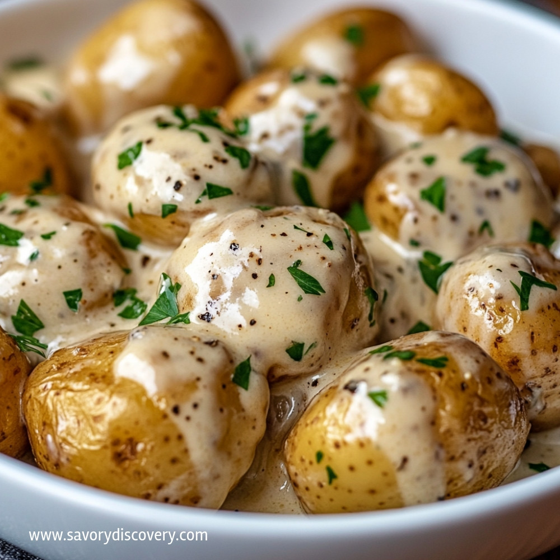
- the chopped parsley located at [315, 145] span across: 0.6 cm.
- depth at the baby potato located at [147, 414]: 23.4 cm.
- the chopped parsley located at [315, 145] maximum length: 1.0 cm.
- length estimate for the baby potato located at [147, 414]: 4.7 cm.
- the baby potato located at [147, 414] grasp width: 3.3 cm.
